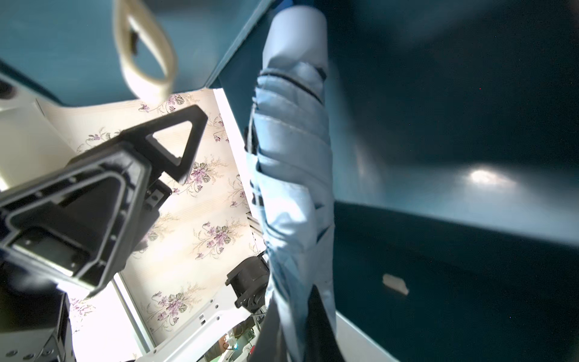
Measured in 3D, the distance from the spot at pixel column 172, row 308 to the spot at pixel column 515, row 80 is 80 cm.
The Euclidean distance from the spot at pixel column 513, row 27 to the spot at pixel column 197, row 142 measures 20 cm.
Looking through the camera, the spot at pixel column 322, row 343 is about 6 cm away.
